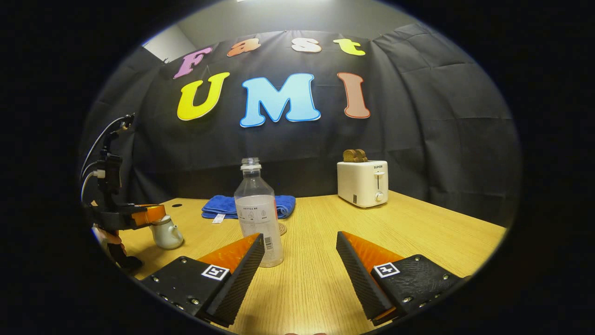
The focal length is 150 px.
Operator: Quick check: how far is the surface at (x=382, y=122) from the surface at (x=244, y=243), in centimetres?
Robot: 74.3 cm
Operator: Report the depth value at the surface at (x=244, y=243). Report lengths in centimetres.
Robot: 11.7 cm
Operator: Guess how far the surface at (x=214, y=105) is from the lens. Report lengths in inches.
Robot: 22.3 in
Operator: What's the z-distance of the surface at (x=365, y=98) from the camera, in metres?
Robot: 0.584 m
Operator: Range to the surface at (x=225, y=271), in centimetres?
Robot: 6.2 cm
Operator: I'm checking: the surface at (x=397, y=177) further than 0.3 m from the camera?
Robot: Yes
